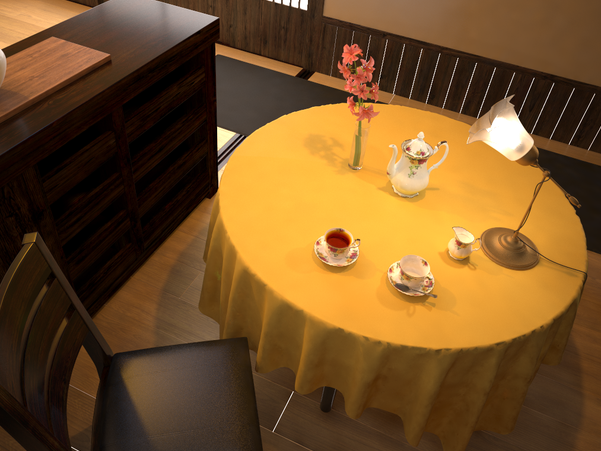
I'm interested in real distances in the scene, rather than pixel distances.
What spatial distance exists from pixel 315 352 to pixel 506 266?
0.68 meters

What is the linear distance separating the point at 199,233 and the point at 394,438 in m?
1.33

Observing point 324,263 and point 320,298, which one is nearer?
point 320,298

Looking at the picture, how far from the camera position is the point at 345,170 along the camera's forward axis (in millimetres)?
1998

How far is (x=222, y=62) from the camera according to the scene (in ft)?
13.2

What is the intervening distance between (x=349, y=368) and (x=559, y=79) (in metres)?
2.71

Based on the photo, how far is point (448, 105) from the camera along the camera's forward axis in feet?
12.4

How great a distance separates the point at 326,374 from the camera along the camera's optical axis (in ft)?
5.31

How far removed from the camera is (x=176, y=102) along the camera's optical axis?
2216 millimetres

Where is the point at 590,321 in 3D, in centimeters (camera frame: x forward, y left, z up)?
(246, -135, -45)

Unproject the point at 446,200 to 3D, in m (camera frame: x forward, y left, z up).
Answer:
(1.92, -0.53, 0.09)

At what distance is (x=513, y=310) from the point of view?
157cm

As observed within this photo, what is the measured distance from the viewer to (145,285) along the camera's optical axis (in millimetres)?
2392

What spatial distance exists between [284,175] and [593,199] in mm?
2184

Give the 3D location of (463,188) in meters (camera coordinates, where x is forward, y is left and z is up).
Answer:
(1.98, -0.61, 0.14)

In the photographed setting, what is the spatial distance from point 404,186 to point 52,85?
1.22m

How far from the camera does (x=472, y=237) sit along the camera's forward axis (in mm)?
1670

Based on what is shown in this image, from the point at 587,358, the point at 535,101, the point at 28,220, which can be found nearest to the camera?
the point at 28,220

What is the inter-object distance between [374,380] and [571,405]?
1102 mm

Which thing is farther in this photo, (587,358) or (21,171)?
(587,358)

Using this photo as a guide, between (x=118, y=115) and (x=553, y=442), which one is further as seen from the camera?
(x=553, y=442)

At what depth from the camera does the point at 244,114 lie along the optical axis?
3.51 metres

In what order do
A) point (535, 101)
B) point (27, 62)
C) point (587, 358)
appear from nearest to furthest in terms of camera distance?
point (27, 62), point (587, 358), point (535, 101)
